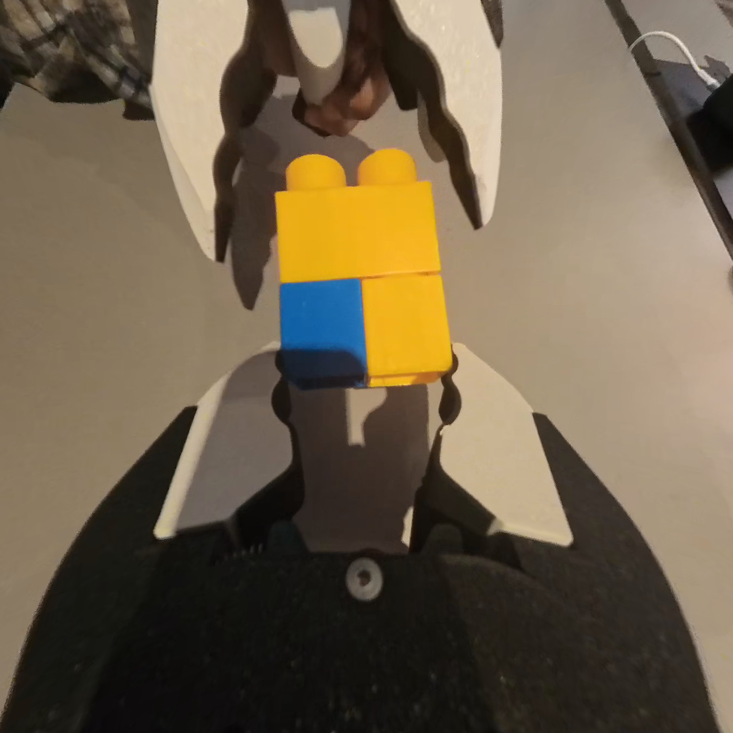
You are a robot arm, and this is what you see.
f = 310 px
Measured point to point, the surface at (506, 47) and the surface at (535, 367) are 36.2 centimeters apart.
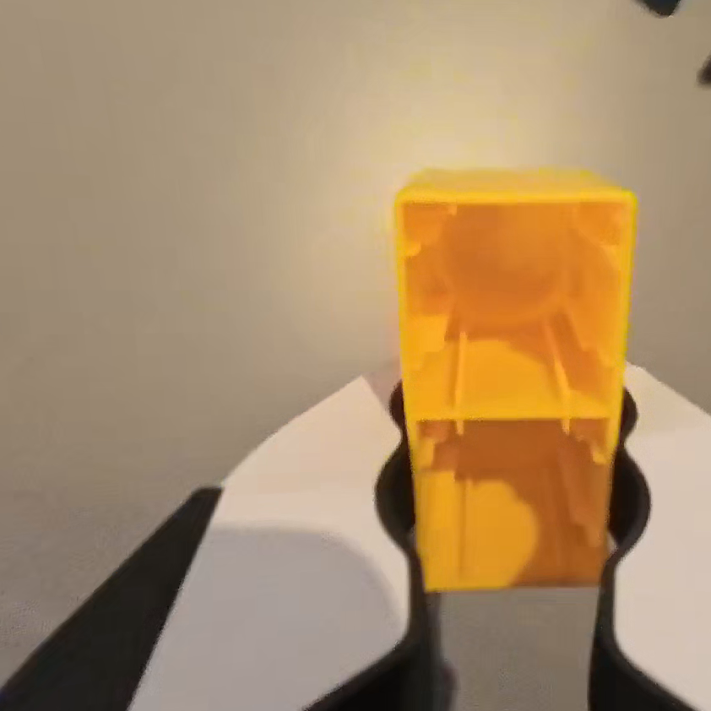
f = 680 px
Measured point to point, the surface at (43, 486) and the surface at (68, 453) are 1.6 centimeters apart.
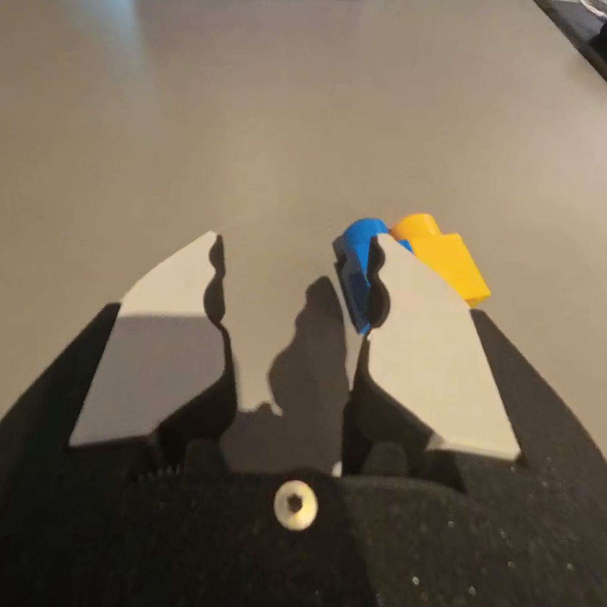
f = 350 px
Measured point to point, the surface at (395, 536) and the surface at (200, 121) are 26.2 centimeters apart.
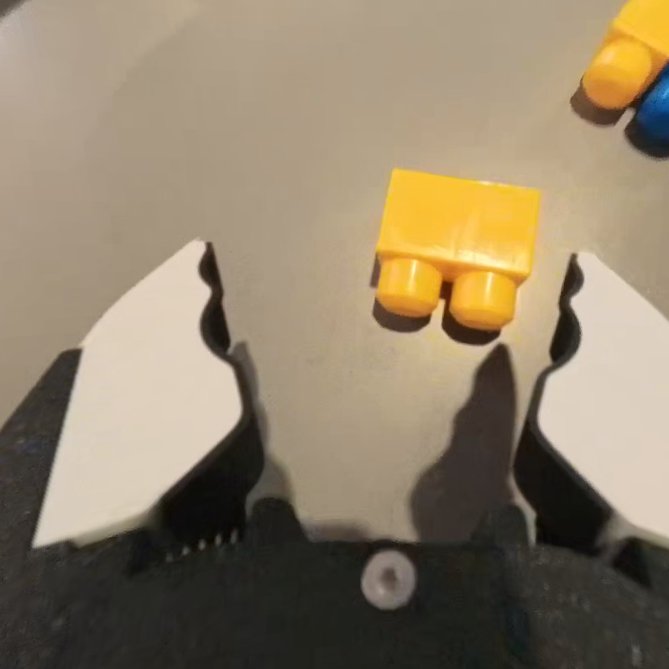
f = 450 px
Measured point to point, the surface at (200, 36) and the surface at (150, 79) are 3.8 centimeters apart.
